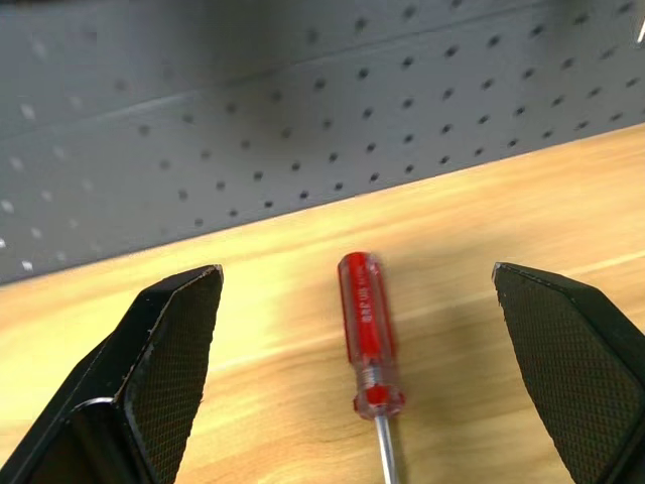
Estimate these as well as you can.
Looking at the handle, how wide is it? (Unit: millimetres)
about 23 millimeters
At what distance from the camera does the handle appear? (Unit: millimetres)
about 193 millimeters
